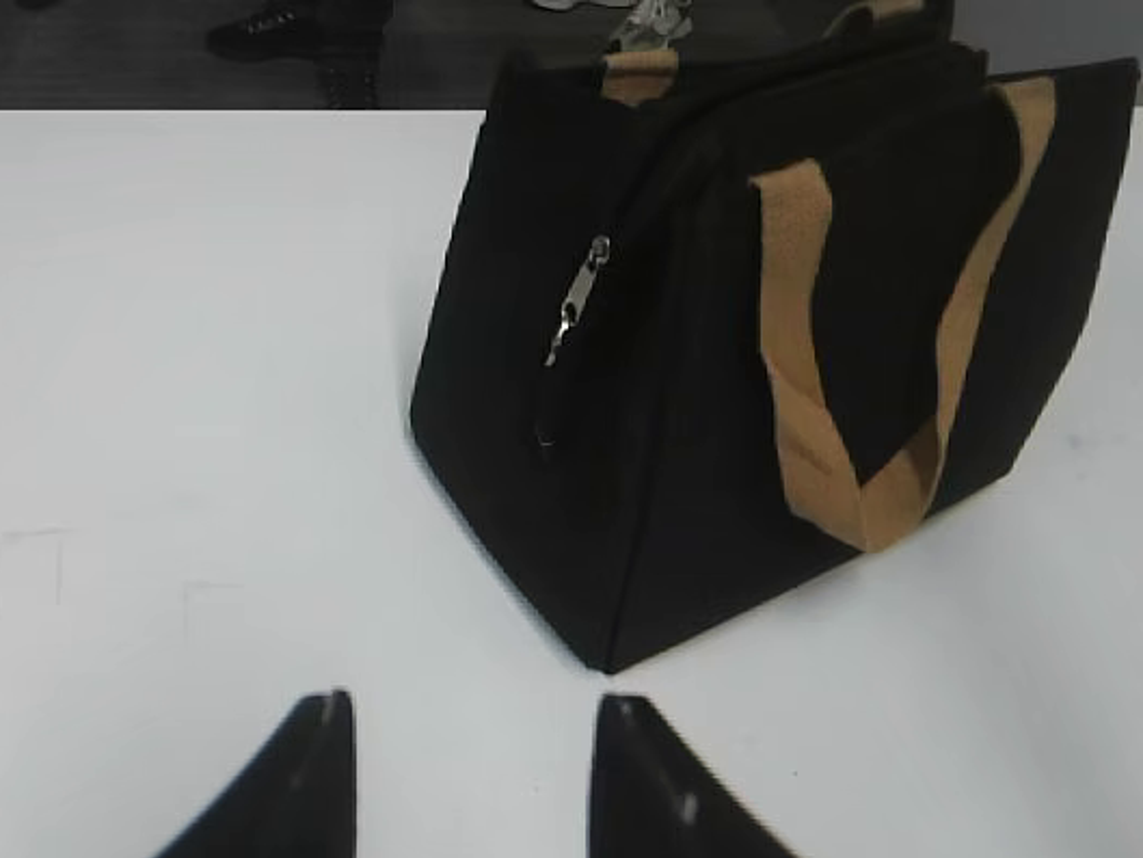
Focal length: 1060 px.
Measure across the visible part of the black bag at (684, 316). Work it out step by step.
Physical size ≈ 24.6 cm
Edges: (446, 260), (1045, 403)
Apparent size = √((1045 - 446)² + (403 - 260)²) = 616 px
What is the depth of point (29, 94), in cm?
174.9
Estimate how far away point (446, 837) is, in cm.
36.5
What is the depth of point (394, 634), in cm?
41.9
